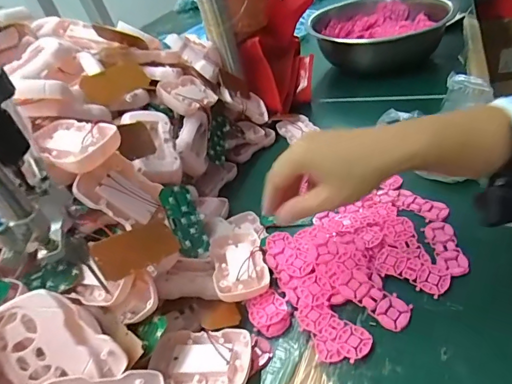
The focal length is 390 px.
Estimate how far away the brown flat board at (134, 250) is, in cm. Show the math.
Opposite edges: (97, 266), (173, 234)
Actual span ≈ 7.4 cm
Span in the image = √((173 - 97)² + (266 - 234)²) = 82 px
Depth = focal length · actual span / span in the image = 390 · 7.4 / 82 = 35.2 cm
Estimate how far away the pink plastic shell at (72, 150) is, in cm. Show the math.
Opposite edges: (34, 136), (120, 144)
Actual span ≈ 7.7 cm
Span in the image = √((120 - 34)² + (144 - 136)²) = 86 px
Depth = focal length · actual span / span in the image = 390 · 7.7 / 86 = 34.9 cm
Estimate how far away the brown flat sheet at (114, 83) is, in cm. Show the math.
Opposite edges: (84, 95), (144, 72)
Actual span ≈ 7.7 cm
Span in the image = √((144 - 84)² + (95 - 72)²) = 64 px
Depth = focal length · actual span / span in the image = 390 · 7.7 / 64 = 46.9 cm
